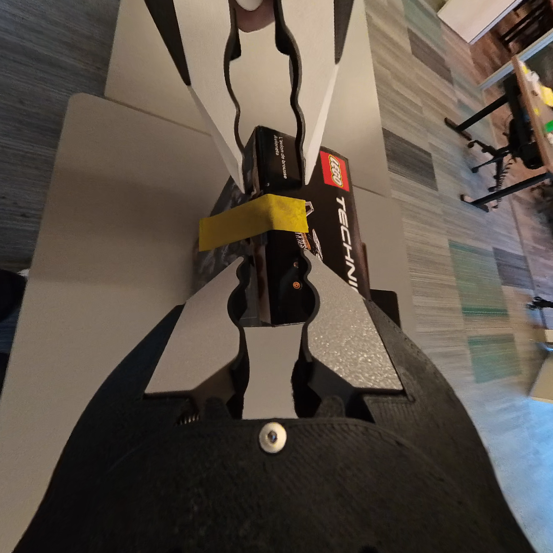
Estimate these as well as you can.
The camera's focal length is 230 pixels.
1. Which is closer: the surface at column 490, row 330, the surface at column 53, row 15?
surface at column 53, row 15
2. Could you work out the distance between the surface at column 342, row 114 and the surface at column 490, row 330? [meters] A rough figure will do.
2.6
3. Relative to the camera, is the surface at column 530, row 42 nearer than the surface at column 513, row 401?
no
4. distance camera the surface at column 445, row 235
[meters] A rough figure will do.
2.3
